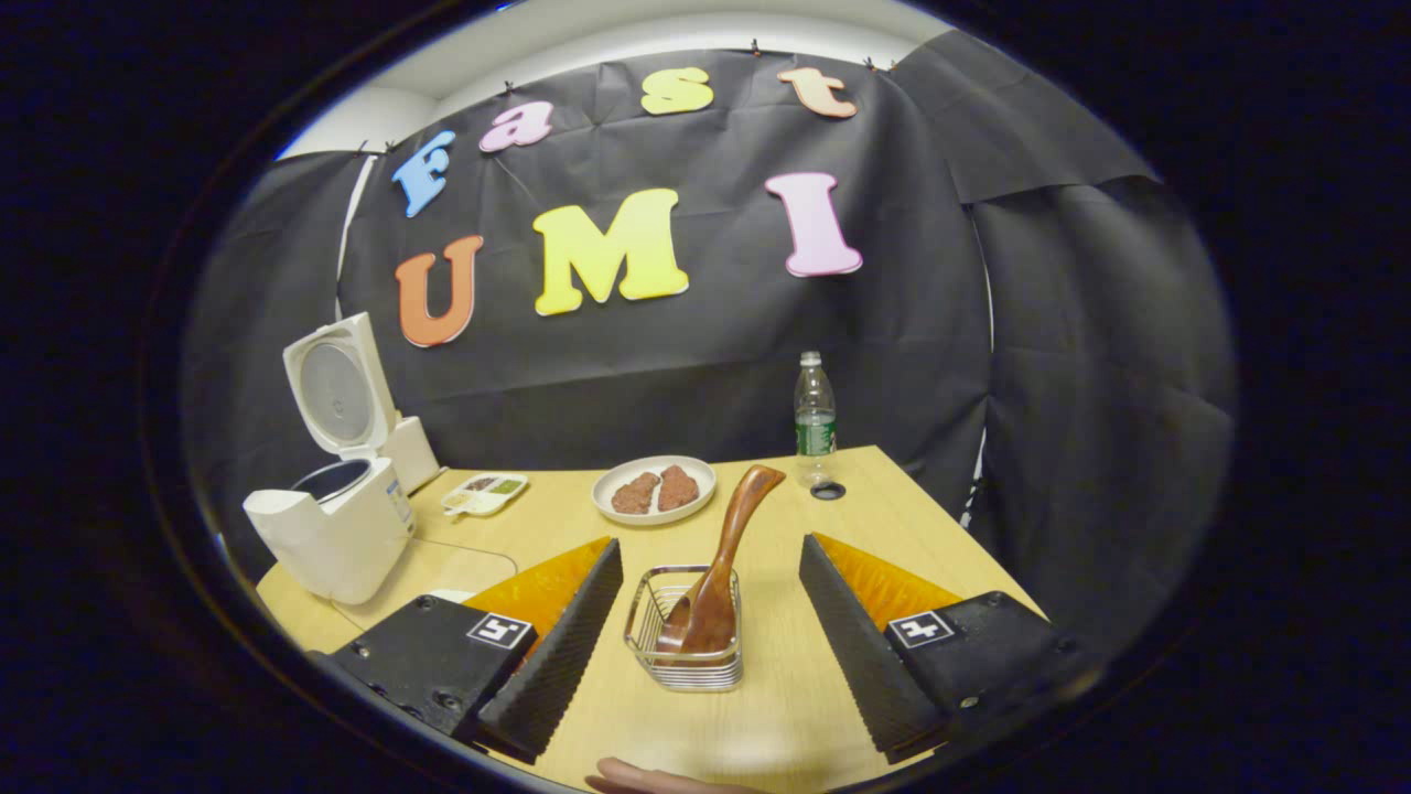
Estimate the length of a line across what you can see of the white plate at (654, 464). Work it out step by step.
Actual span ~ 20.2 cm
Edge pixels: (594, 500), (715, 480)
Span in the image = sqrt((715 - 594)**2 + (500 - 480)**2) = 123 px
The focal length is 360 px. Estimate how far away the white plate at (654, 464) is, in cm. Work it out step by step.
Distance from the camera = focal length * actual span / span in the image = 360 * 20.2 / 123 = 59.1 cm
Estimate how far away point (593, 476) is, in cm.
66.1
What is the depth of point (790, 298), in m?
0.719
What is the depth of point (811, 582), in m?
0.127
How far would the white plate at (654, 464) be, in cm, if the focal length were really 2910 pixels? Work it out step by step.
Distance from the camera = focal length * actual span / span in the image = 2910 * 20.2 / 123 = 477.9 cm
